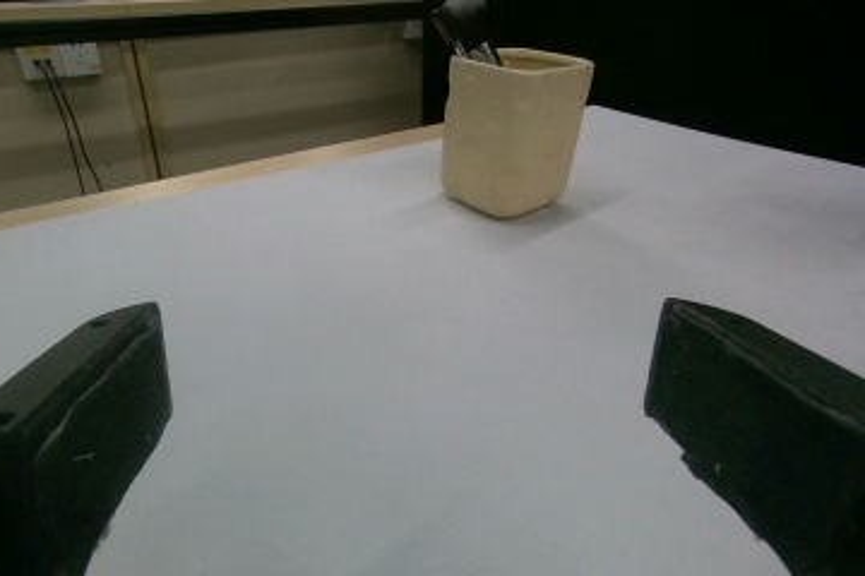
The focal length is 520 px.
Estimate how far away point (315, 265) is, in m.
0.34
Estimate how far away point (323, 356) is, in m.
0.27
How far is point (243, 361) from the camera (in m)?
0.26
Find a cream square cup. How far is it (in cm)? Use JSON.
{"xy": [515, 104], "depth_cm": 34.6}
